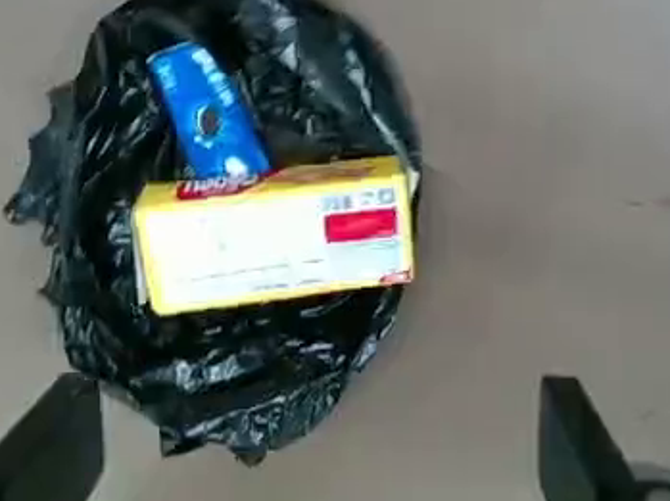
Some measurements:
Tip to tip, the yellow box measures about 0.203 m.
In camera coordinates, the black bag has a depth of 0.616 m.
